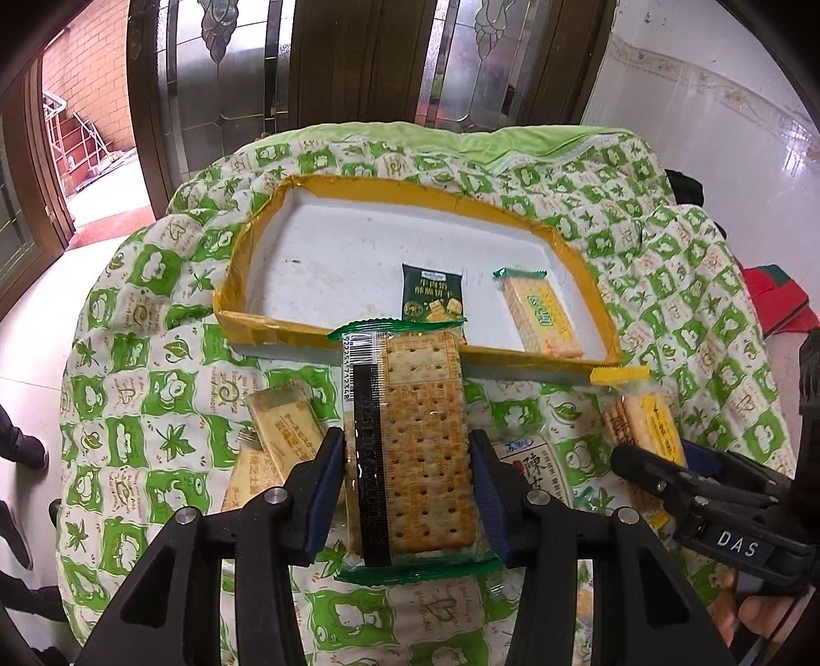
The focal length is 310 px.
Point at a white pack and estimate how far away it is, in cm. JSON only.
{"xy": [544, 461], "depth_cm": 16.9}
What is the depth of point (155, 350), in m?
0.179
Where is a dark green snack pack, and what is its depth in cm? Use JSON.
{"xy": [433, 297], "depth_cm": 24.4}
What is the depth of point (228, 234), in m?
0.217
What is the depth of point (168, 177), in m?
0.826
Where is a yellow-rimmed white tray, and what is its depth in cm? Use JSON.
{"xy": [257, 328], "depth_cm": 15.9}
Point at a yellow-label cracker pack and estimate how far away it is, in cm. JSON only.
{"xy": [541, 318], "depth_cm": 24.4}
